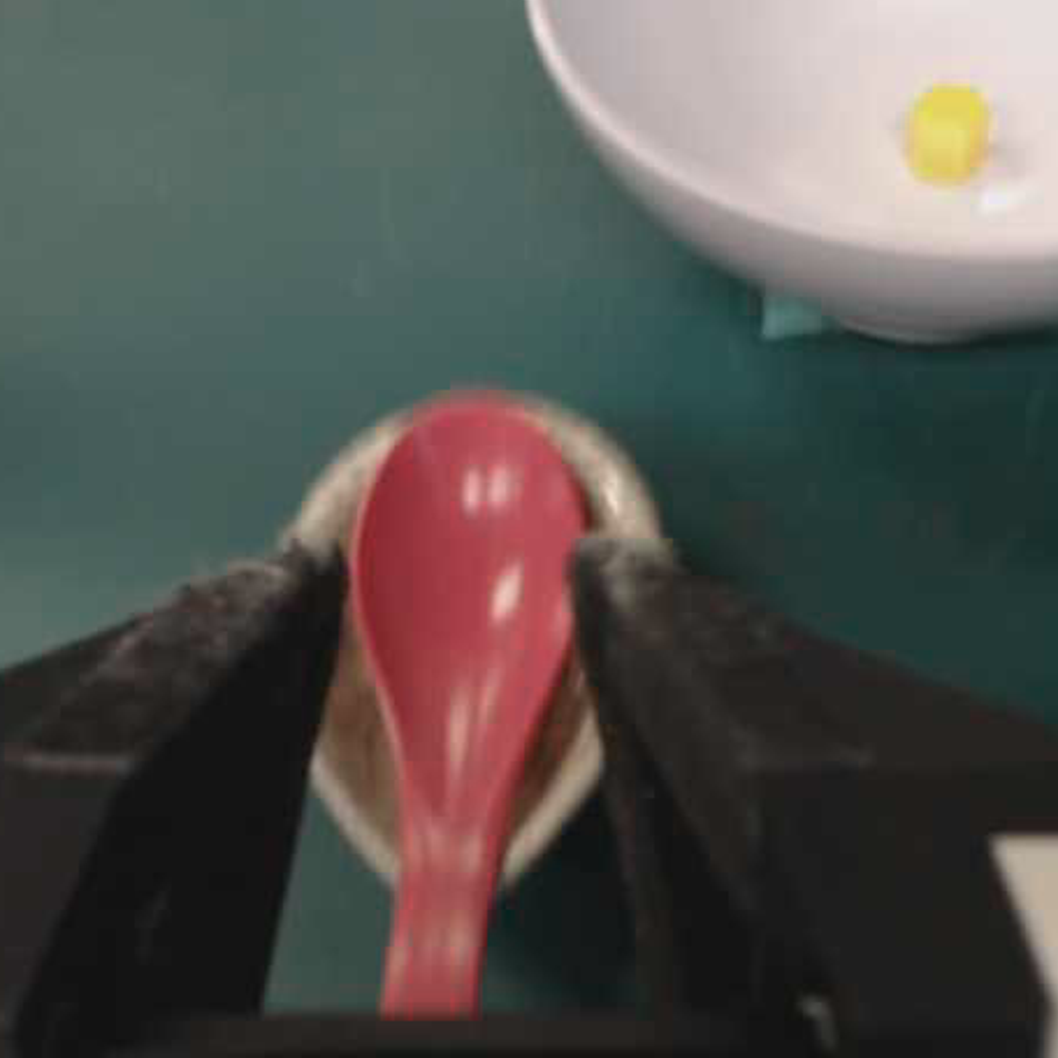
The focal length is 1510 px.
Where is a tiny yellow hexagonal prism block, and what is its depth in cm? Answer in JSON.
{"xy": [947, 135], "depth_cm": 29.5}
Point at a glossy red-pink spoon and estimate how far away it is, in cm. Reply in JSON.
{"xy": [469, 530], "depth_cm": 25.7}
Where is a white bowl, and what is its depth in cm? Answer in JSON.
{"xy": [743, 82], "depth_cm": 31.4}
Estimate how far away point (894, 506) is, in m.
0.283
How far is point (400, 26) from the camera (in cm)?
38.0
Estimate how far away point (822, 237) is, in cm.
22.8
